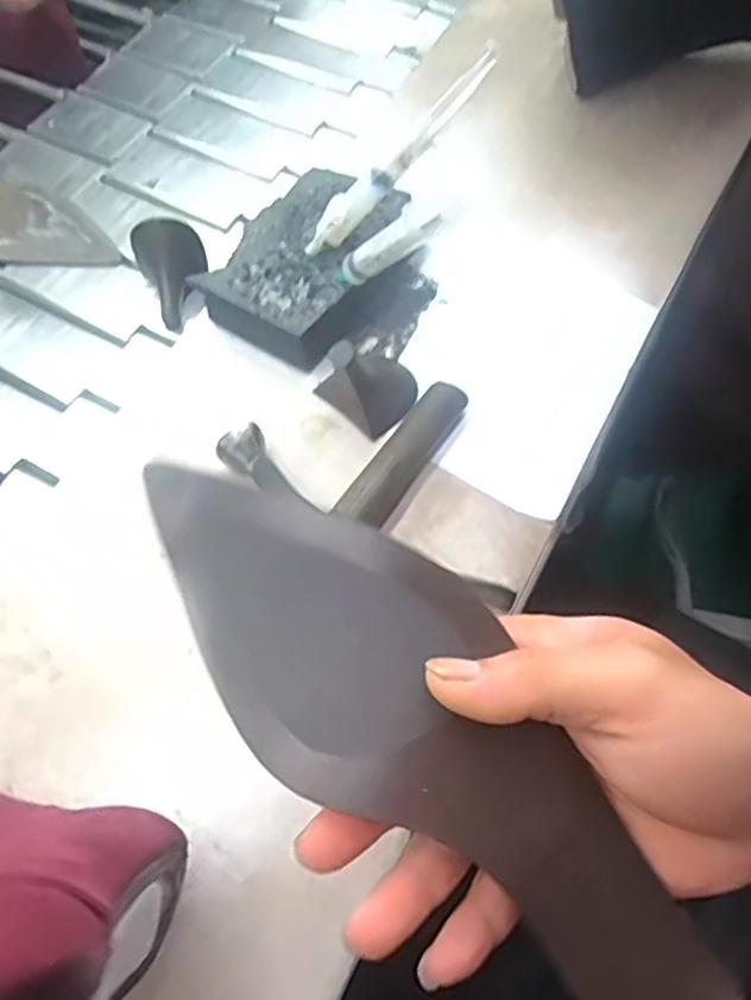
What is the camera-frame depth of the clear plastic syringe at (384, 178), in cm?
43.2
